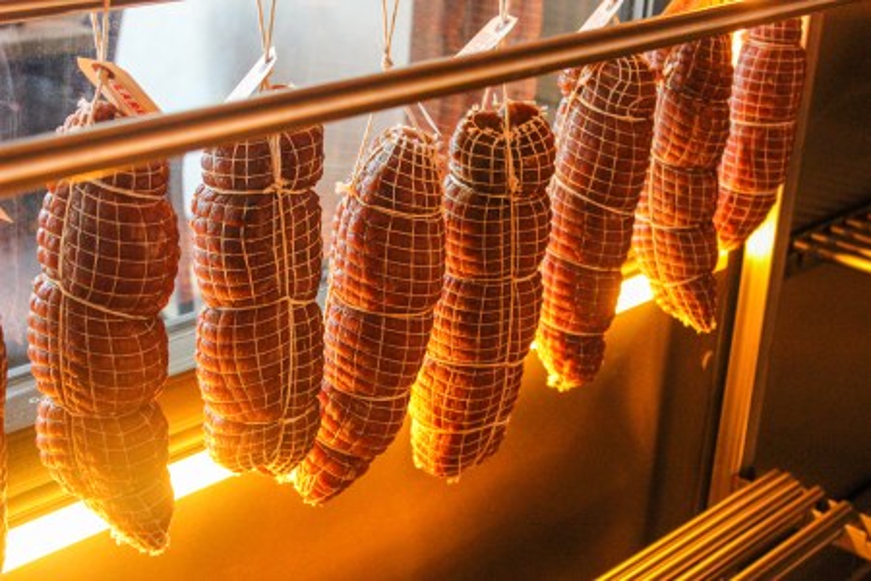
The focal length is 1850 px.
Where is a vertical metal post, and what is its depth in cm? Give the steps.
Location: (759, 310)
Edges: (717, 500), (817, 16)
Size in the image = √((817 - 717)² + (500 - 16)²) = 494 px
Real size ≈ 63.6 cm
Distance from the camera = focal length × real size / size in the image = 1850 × 63.6 / 494 = 238.2 cm
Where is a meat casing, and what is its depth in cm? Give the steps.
Location: (105, 343)
Edges: (97, 103), (117, 537)
Size in the image = √((117 - 97)² + (537 - 103)²) = 434 px
Real size ≈ 31.6 cm
Distance from the camera = focal length × real size / size in the image = 1850 × 31.6 / 434 = 134.7 cm
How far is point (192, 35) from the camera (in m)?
1.930
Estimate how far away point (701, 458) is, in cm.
249.8
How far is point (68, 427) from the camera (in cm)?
137.8
